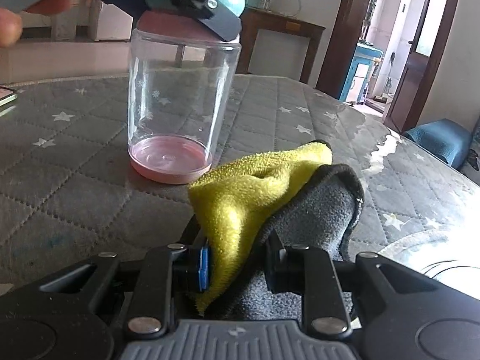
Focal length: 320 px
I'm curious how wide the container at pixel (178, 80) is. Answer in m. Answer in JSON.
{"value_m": 0.071}
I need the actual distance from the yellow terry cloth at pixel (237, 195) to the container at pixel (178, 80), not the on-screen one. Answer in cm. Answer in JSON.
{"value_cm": 10.1}
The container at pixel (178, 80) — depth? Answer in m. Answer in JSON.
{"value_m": 0.199}
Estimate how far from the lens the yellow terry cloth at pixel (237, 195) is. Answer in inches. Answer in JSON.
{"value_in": 5.2}
